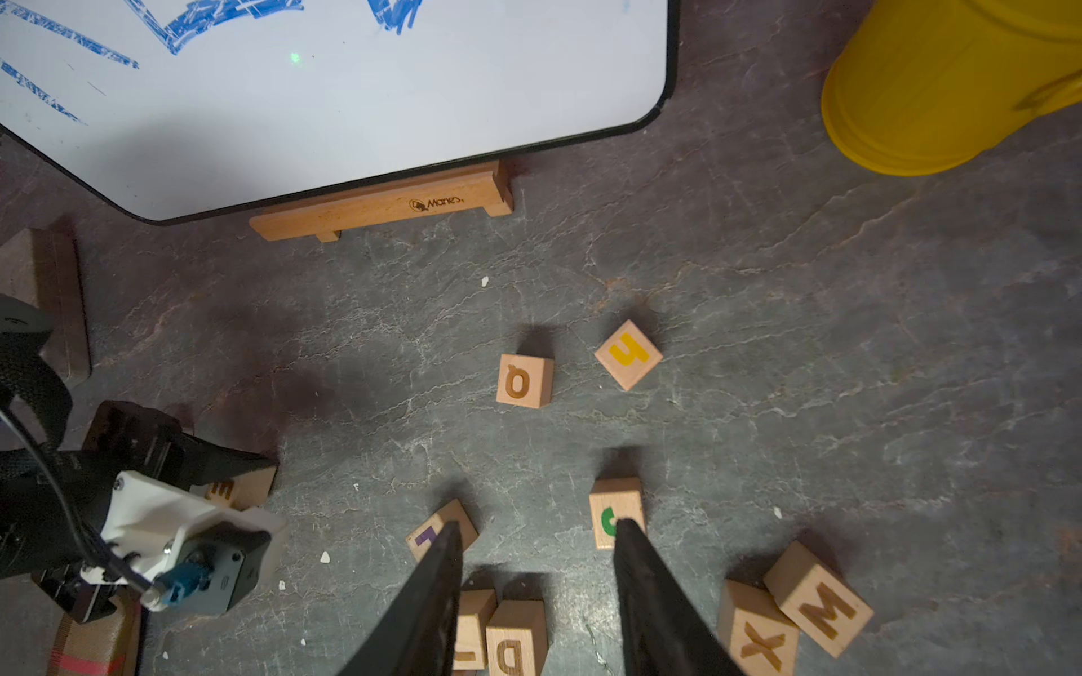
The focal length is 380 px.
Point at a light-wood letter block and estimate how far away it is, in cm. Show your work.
Position in the image: (820, 604)
Opposite edges: (794, 622), (837, 576)
Size in the image = √((837 - 794)² + (622 - 576)²) = 63 px
Real size ≈ 3.0 cm
Distance from the camera = focal length · real size / size in the image = 380 · 3.0 / 63 = 18.1 cm
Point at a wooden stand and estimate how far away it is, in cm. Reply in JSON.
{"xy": [464, 188], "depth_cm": 23.4}
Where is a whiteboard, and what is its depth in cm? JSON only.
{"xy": [200, 106], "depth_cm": 22.5}
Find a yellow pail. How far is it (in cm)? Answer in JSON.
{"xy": [948, 71], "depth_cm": 15.9}
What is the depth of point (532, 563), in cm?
25.9
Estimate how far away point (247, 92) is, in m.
0.216
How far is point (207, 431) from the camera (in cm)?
34.8
